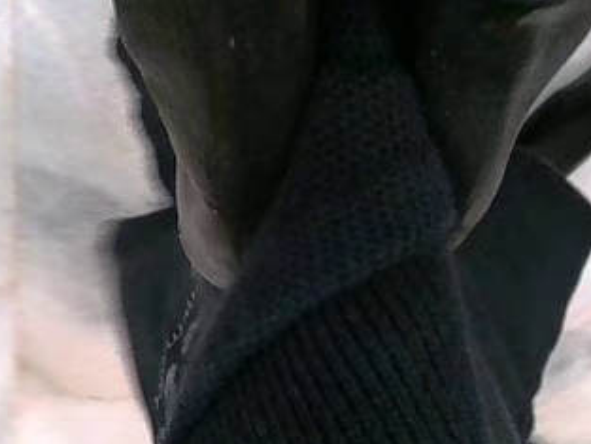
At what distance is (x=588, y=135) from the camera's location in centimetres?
70.0

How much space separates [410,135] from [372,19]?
0.01m

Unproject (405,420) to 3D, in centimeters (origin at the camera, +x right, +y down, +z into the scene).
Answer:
(0.8, 1.5, 5.7)

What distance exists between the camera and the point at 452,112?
0.07m

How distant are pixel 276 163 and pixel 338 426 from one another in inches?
0.92

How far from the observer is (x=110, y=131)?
0.73 metres

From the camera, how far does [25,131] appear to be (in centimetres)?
72.5

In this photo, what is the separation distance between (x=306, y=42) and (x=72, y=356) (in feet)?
2.57

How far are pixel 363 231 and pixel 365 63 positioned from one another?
1.4 centimetres

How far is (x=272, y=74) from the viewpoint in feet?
0.20

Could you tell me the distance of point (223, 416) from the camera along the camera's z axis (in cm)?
6.1

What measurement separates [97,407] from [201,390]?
797mm

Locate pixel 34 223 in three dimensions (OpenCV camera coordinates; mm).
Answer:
(-260, 3, 750)

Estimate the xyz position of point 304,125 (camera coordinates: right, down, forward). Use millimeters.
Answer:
(1, -8, 64)

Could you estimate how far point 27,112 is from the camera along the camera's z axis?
0.72m

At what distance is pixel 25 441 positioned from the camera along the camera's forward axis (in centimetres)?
81.4

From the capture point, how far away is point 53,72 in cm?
71.3
